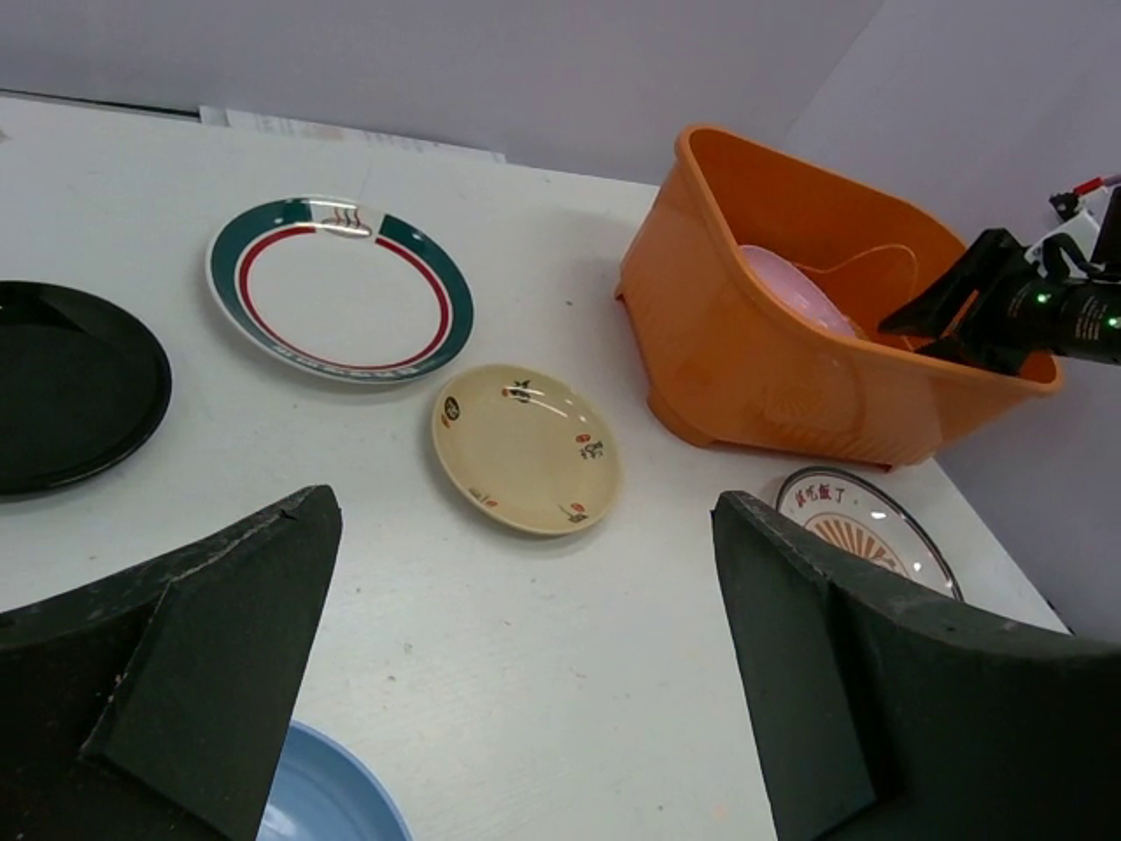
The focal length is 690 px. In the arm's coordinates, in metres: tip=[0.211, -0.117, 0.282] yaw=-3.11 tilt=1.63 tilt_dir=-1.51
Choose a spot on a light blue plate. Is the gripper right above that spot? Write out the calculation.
Light blue plate: pixel (324, 798)
Where the gripper would land: (306, 800)
Gap right in the image: about 0.008 m
Gap up in the image: about 0.002 m
Image right, in the arm's axes = (cos(yaw), sin(yaw)) = (cos(-3.11), sin(-3.11)) = (-1.000, -0.032)
Image up, in the arm's axes = (-sin(yaw), cos(yaw)) = (0.032, -1.000)
Move = gap right * image right + gap up * image up = 0.008 * (-1.000, -0.032) + 0.002 * (0.032, -1.000) = (-0.008, -0.002) m
New position = tip + move = (0.211, -0.117) + (-0.008, -0.002) = (0.203, -0.119) m
Distance to move = sqrt((-0.008)^2 + (-0.002)^2) = 0.008 m
Lined up (within 0.02 m)? 0.008 < 0.02, so yes
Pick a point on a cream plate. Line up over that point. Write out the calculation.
Cream plate: pixel (522, 445)
Where the gripper would land: (306, 800)
Gap right in the image: about 0.100 m
Gap up in the image: about 0.256 m
Image right, in the arm's axes = (cos(yaw), sin(yaw)) = (cos(-3.11), sin(-3.11)) = (-1.000, -0.032)
Image up, in the arm's axes = (-sin(yaw), cos(yaw)) = (0.032, -1.000)
Move = gap right * image right + gap up * image up = 0.100 * (-1.000, -0.032) + 0.256 * (0.032, -1.000) = (-0.092, -0.259) m
New position = tip + move = (0.211, -0.117) + (-0.092, -0.259) = (0.119, -0.376) m
Distance to move = sqrt((-0.092)^2 + (-0.259)^2) = 0.275 m
Lined up already (within 0.02 m)? 0.275 >= 0.02, so no
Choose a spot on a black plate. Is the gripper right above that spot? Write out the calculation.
Black plate: pixel (83, 368)
Where the gripper would land: (306, 800)
Gap right in the image: about -0.185 m
Gap up in the image: about 0.211 m
Image right, in the arm's axes = (cos(yaw), sin(yaw)) = (cos(-3.11), sin(-3.11)) = (-1.000, -0.032)
Image up, in the arm's axes = (-sin(yaw), cos(yaw)) = (0.032, -1.000)
Move = gap right * image right + gap up * image up = -0.185 * (-1.000, -0.032) + 0.211 * (0.032, -1.000) = (0.192, -0.205) m
New position = tip + move = (0.211, -0.117) + (0.192, -0.205) = (0.403, -0.322) m
Distance to move = sqrt(0.192^2 + (-0.205)^2) = 0.281 m
Lined up (within 0.02 m)? 0.281 >= 0.02, so no
